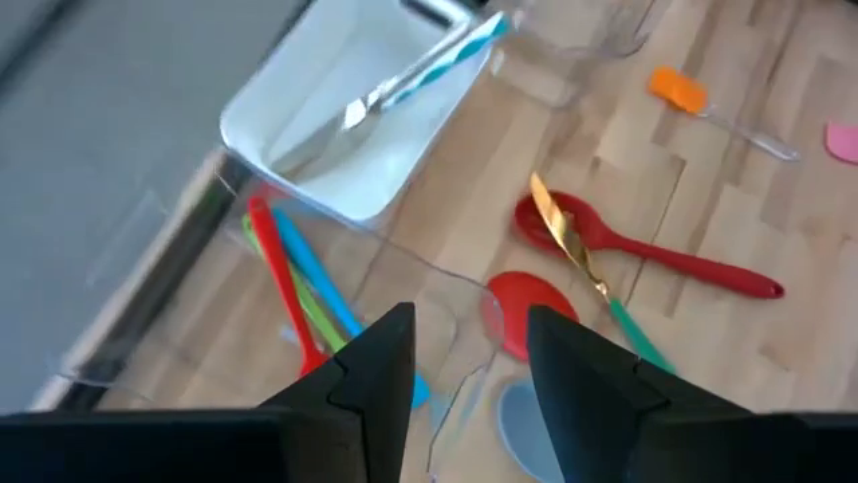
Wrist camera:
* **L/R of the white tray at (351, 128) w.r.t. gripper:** left
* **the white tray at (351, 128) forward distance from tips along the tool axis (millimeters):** 299
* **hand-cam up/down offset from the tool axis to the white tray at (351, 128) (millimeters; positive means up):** +22
